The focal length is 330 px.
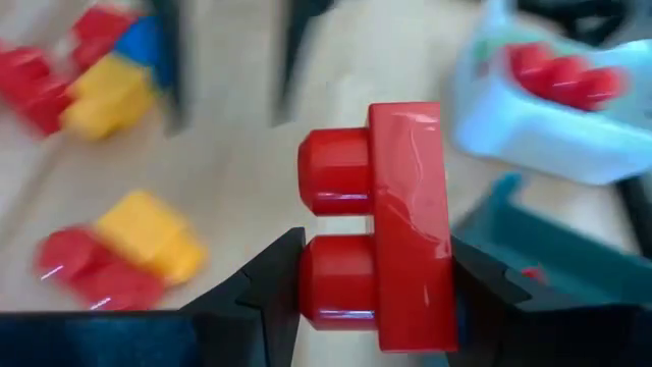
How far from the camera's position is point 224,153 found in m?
0.256

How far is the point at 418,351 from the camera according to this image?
0.077 meters

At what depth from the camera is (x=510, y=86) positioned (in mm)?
253

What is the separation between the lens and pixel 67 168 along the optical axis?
8.76 inches

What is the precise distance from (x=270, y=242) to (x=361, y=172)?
16.2 cm

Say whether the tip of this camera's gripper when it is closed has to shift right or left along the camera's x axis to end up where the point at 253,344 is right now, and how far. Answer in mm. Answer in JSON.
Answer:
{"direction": "left", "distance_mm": 24}

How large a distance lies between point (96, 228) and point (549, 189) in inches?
14.68

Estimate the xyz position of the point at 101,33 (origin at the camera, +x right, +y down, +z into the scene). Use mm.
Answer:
(-165, -110, 239)

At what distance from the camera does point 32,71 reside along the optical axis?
213mm

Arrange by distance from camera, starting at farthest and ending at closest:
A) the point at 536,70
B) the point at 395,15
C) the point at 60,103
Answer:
the point at 395,15, the point at 536,70, the point at 60,103

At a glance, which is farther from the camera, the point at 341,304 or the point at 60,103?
the point at 60,103

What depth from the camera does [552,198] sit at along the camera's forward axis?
31.7 centimetres

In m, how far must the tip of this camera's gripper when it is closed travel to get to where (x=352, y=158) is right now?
0.035

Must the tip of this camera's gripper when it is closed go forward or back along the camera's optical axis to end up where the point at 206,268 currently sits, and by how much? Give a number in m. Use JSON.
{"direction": "forward", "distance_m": 0.106}

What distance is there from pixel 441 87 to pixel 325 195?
308 mm

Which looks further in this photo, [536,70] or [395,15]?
[395,15]

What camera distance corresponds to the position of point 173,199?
23.1 cm

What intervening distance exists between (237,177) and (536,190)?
0.906ft

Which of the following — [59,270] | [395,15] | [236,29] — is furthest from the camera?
[395,15]

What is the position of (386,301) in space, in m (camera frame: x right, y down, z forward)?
(0.014, 0.027, 0.077)

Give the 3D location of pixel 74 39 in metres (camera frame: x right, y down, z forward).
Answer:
(-0.185, -0.106, 0.240)

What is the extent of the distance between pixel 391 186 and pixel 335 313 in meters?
0.034

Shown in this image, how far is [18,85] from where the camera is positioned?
20.7 cm

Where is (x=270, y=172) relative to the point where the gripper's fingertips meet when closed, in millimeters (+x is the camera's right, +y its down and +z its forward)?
(-55, -28, 149)

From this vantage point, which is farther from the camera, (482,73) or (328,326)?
(482,73)

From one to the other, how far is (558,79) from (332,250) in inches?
10.42

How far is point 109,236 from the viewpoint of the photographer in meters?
0.183
